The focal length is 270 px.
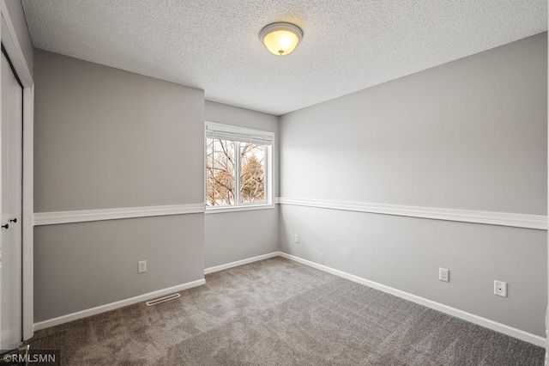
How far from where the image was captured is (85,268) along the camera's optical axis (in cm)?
253

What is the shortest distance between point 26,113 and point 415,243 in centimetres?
376

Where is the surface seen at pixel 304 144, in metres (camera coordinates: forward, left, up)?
(4.13, -0.46, 0.59)

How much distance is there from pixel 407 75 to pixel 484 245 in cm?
185

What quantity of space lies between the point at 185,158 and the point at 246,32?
5.43 ft

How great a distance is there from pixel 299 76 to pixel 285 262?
2.70 meters

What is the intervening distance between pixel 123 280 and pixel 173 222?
2.47ft

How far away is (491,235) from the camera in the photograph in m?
2.34

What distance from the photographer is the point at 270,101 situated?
12.5 feet

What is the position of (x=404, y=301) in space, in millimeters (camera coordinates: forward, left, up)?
(2834, -1384, -1265)

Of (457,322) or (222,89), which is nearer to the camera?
(457,322)

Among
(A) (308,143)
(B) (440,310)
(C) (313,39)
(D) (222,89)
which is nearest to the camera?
(C) (313,39)

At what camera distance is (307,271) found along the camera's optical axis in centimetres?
374

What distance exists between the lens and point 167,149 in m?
3.05

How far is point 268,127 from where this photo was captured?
14.5 feet

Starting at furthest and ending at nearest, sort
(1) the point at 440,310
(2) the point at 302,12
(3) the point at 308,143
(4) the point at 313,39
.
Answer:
(3) the point at 308,143 → (1) the point at 440,310 → (4) the point at 313,39 → (2) the point at 302,12

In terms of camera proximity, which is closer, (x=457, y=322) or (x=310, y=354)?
(x=310, y=354)

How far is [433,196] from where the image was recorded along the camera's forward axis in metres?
2.70

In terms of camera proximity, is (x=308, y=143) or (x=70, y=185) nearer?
(x=70, y=185)

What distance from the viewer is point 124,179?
109 inches

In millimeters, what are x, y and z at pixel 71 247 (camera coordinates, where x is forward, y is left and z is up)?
(2471, 1884, -593)

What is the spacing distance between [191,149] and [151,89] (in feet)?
2.56

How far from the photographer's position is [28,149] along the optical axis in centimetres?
214
